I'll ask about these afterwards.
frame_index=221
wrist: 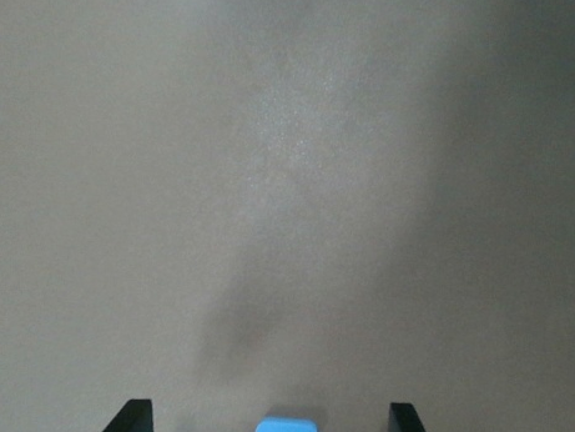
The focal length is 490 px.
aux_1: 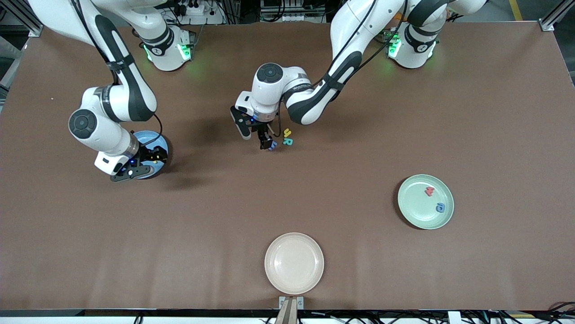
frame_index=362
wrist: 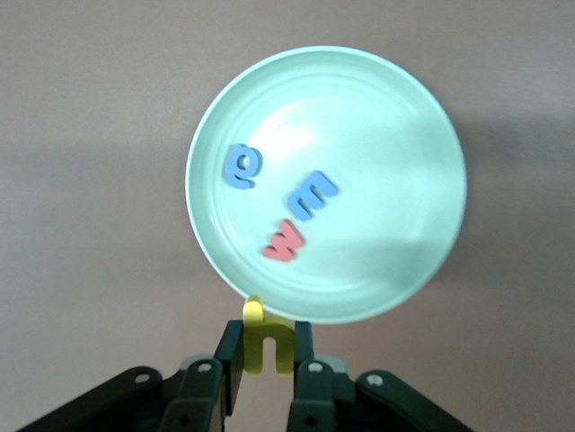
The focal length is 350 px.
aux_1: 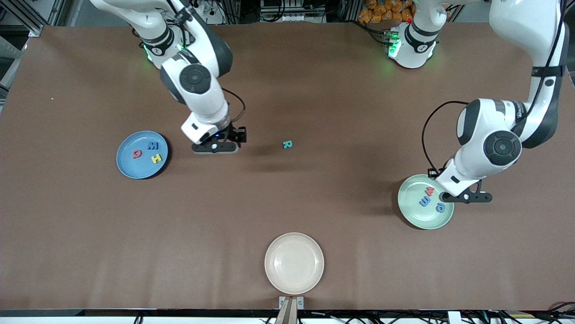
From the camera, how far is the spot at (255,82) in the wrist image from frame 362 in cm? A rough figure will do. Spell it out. twenty-four centimetres
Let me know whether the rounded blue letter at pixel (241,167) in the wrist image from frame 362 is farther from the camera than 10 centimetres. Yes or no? yes
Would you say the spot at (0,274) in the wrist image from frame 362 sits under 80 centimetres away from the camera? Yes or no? yes
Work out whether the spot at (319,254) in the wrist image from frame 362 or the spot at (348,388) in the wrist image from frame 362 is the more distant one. the spot at (319,254) in the wrist image from frame 362
